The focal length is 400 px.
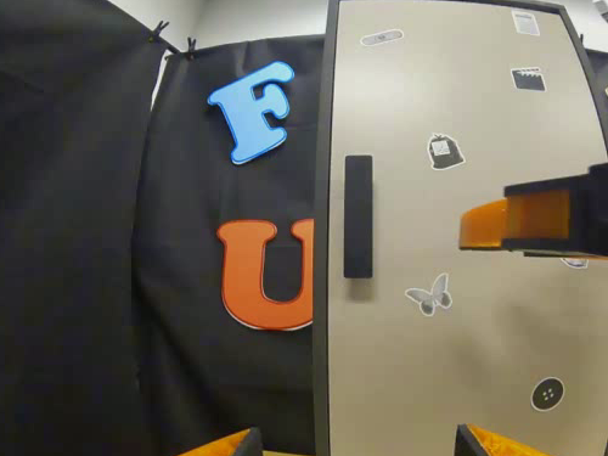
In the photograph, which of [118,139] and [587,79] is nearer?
[587,79]

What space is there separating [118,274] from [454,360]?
83.5 centimetres

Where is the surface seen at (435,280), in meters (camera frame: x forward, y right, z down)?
(0.382, 0.136, 0.061)

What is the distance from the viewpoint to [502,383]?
343mm

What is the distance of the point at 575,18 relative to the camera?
3.825ft

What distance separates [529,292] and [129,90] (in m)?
1.09

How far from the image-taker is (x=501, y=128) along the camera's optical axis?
1.310ft

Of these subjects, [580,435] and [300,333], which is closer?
[580,435]

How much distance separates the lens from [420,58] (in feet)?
1.45

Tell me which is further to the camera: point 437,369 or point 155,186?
point 155,186

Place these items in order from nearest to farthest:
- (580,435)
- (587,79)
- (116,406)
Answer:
(580,435), (587,79), (116,406)

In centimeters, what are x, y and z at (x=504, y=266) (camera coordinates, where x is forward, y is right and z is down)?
(36.8, 20.9, 4.4)

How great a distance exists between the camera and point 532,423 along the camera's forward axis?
1.064 feet

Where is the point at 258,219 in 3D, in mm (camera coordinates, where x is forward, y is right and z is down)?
(938, -111, -24)

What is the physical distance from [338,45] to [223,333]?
2.419 feet

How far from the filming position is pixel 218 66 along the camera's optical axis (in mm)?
1106

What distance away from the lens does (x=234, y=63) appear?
3.600 ft

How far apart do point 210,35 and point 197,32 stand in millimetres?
110

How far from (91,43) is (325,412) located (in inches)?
43.01

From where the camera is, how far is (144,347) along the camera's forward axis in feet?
3.03

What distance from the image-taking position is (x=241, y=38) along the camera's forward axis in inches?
62.83

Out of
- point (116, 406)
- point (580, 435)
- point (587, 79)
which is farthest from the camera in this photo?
point (116, 406)

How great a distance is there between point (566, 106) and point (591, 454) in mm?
498
